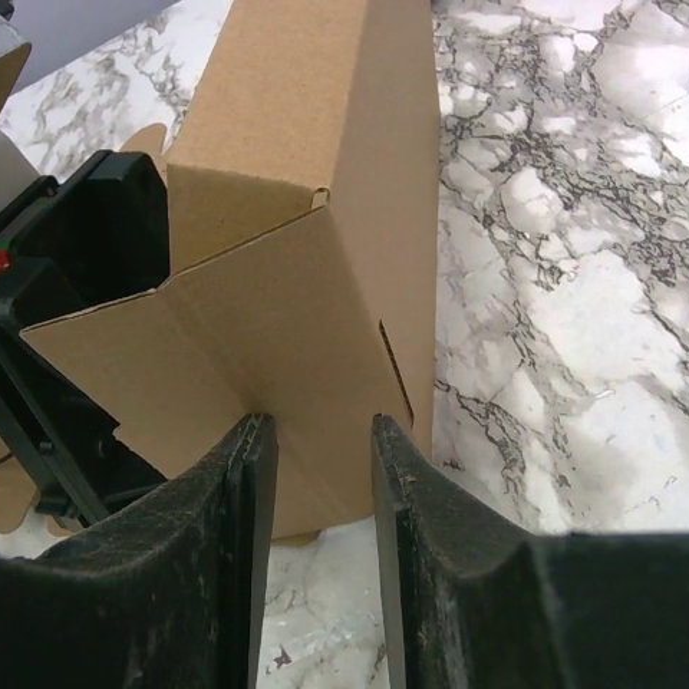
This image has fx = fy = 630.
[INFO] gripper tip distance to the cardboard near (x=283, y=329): 3.2 centimeters.
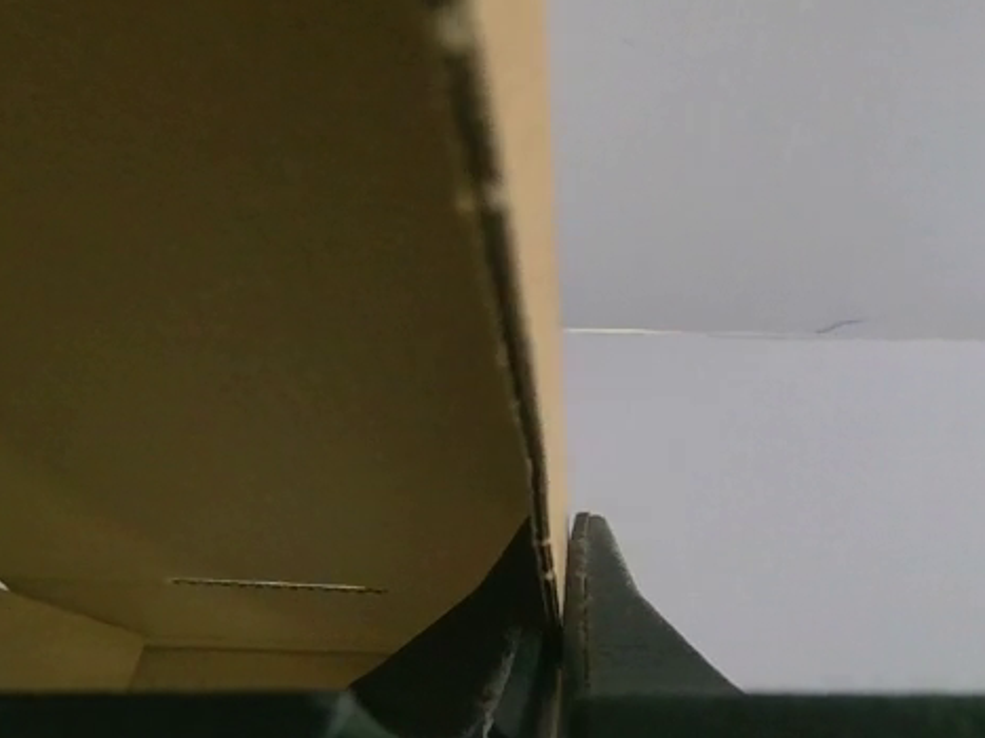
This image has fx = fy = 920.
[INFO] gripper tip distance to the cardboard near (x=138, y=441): 7.1 centimeters.
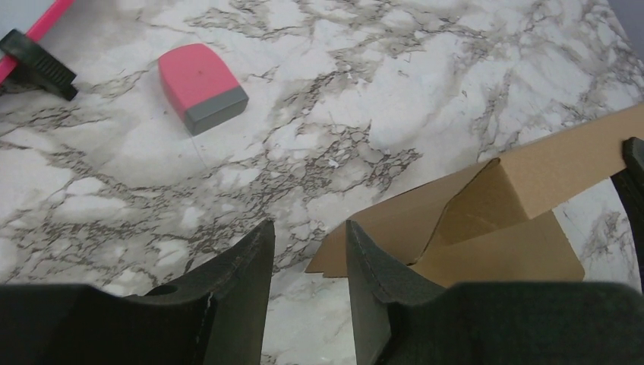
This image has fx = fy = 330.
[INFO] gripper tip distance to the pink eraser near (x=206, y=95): 12.1 centimeters.
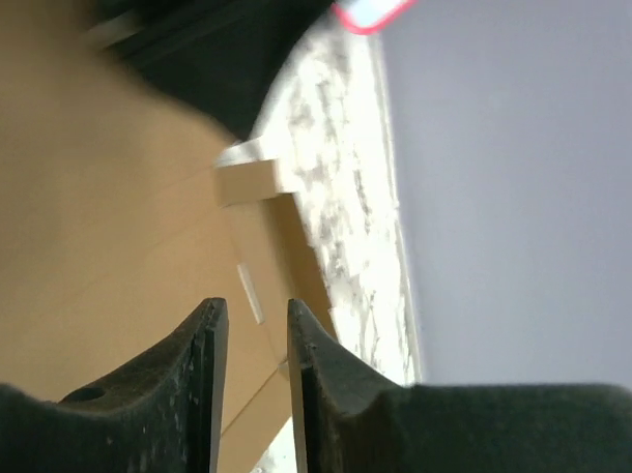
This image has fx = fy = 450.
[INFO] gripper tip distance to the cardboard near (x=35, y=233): 12.1 centimeters.
